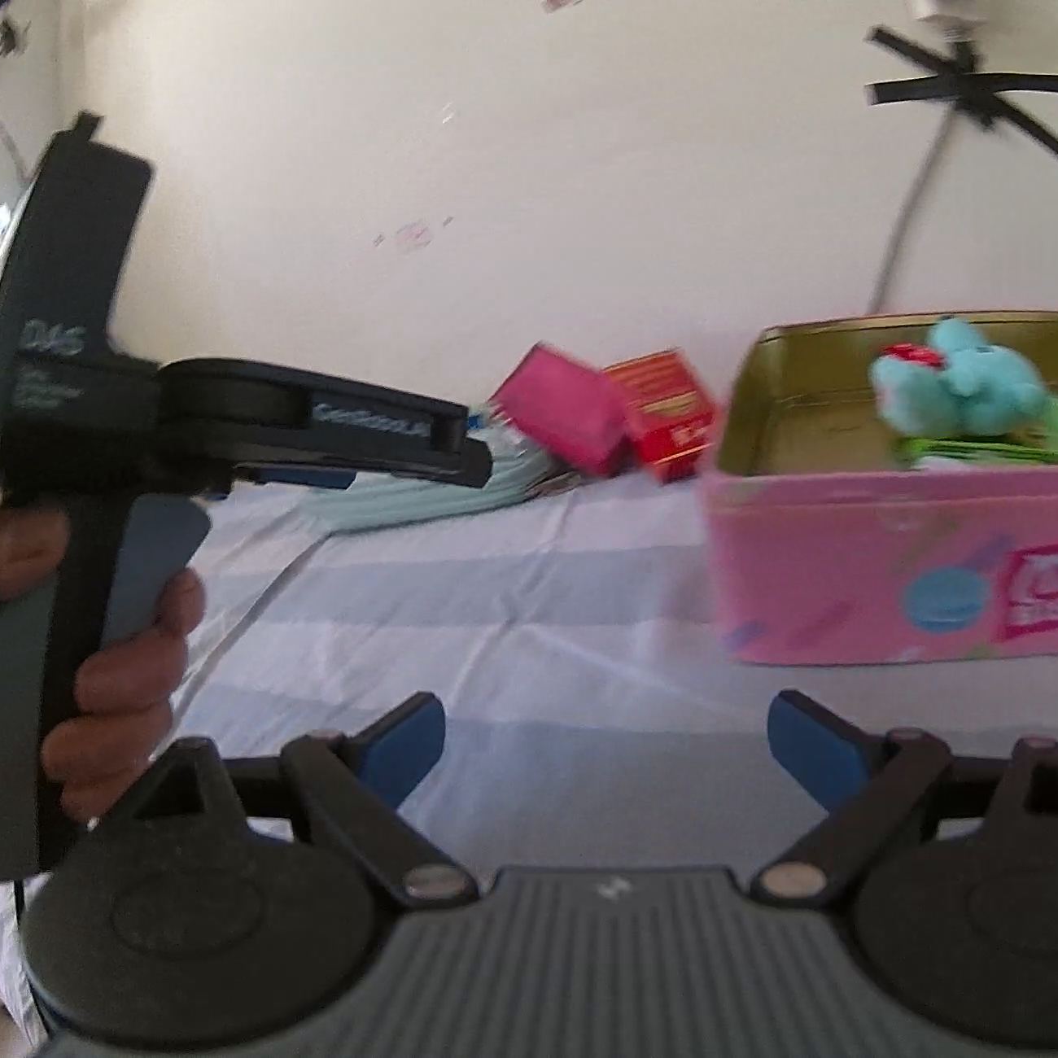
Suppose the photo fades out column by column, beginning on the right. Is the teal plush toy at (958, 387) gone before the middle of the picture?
yes

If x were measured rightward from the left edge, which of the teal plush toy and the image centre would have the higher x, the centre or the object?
the object

